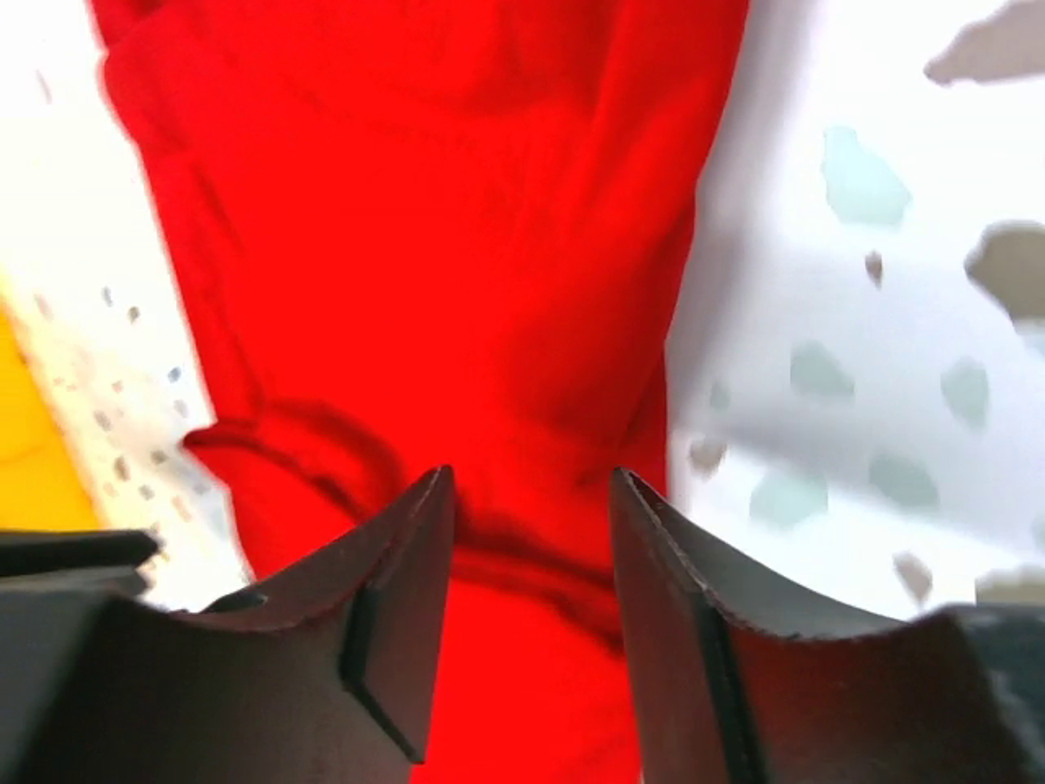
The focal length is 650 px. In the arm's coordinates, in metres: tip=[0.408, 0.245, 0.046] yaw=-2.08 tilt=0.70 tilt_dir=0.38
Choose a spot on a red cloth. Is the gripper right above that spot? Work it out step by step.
Red cloth: pixel (426, 200)
Where the gripper would land: (579, 438)
Offset right in the picture ≈ -0.050 m
Offset up in the picture ≈ 0.055 m
Picture right, in the arm's axes = (cos(yaw), sin(yaw)) = (cos(-2.08), sin(-2.08)) = (-0.487, -0.873)
Picture up, in the arm's axes = (-sin(yaw), cos(yaw)) = (0.873, -0.487)
Move = offset right × picture right + offset up × picture up = -0.050 × (-0.487, -0.873) + 0.055 × (0.873, -0.487) = (0.072, 0.017) m
New position = tip + move = (0.408, 0.245) + (0.072, 0.017) = (0.480, 0.262) m
Length of the move = √(0.072² + 0.017²) = 0.074 m
Lined up (within 0.02 m)? 0.074 ≥ 0.02, so no
